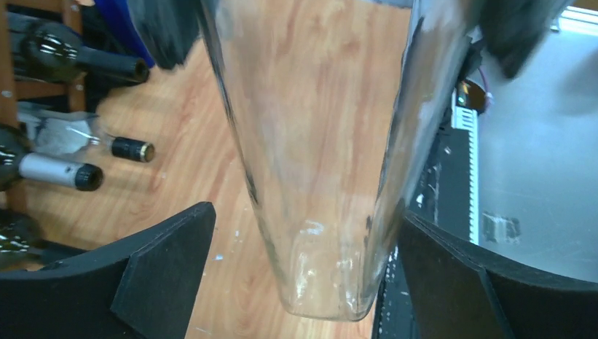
- the spot at <167, 290> distance from viewpoint (mm): 102
- point-to-point distance the spot at <167, 290>–the spot at <130, 61> (mm): 366
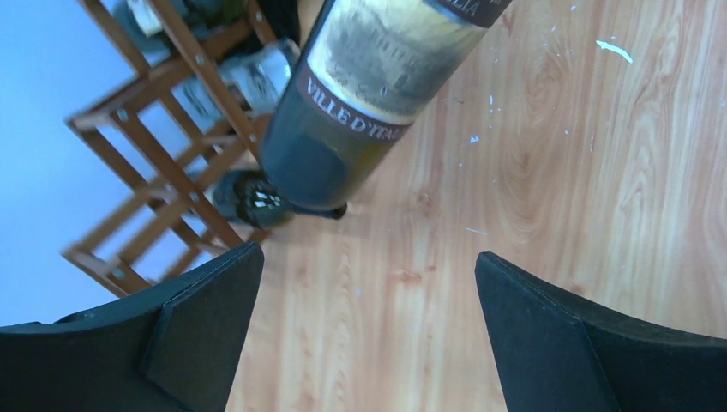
- the spot at <61, 219> distance from viewpoint (mm): 517
- point-to-point distance the spot at <330, 292>–the spot at <549, 116> (mm): 335
